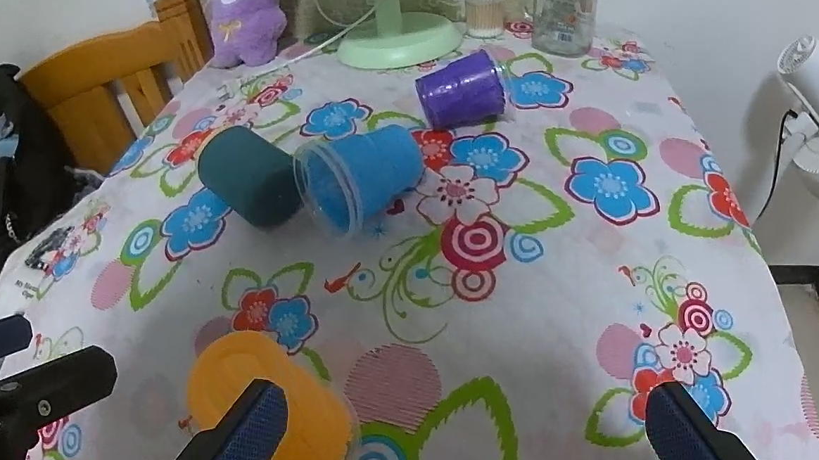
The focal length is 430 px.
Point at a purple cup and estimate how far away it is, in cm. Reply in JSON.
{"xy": [462, 92], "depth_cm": 37.2}
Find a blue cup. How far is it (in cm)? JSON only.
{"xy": [349, 178], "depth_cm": 27.5}
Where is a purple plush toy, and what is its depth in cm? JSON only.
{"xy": [248, 19], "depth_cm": 50.9}
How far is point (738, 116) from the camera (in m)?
0.703
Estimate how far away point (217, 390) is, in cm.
16.3
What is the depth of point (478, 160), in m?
0.377
